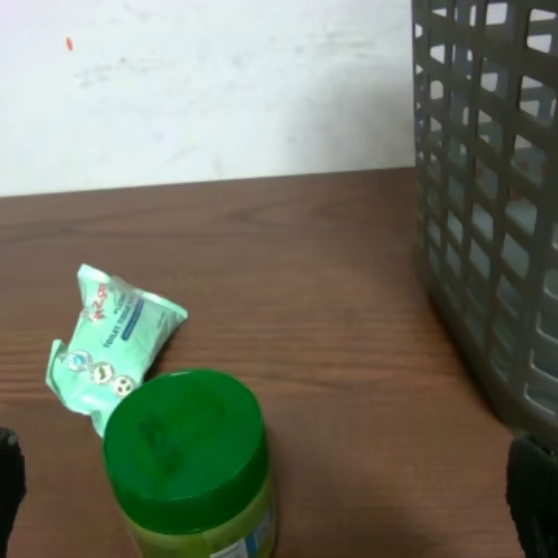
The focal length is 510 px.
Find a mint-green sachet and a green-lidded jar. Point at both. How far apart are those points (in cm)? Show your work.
Mint-green sachet: at (129, 320), depth: about 33.8 cm
Green-lidded jar: at (185, 436), depth: about 20.3 cm
Difference across the image: about 6.8 cm
Depth difference = 33.8 - 20.3 = 13.5 cm
Total distance = sqrt(difference across the image^2 + depth difference^2) = sqrt(6.8^2 + 13.5^2) = 15.1 cm
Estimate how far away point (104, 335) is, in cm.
31.9
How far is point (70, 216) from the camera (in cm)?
57.0
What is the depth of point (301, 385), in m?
0.33
